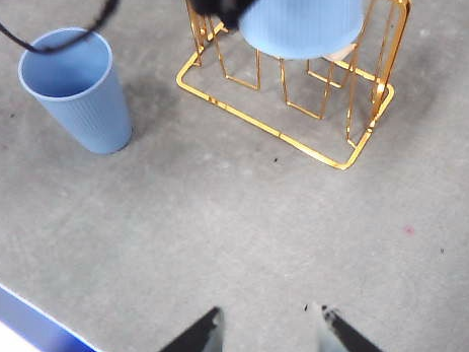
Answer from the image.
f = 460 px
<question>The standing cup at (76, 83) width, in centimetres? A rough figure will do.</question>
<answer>I'd say 7 cm.</answer>
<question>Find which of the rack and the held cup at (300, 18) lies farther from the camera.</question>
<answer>It would be the rack.</answer>
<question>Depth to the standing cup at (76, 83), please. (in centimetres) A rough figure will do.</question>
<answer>Approximately 46 cm.</answer>
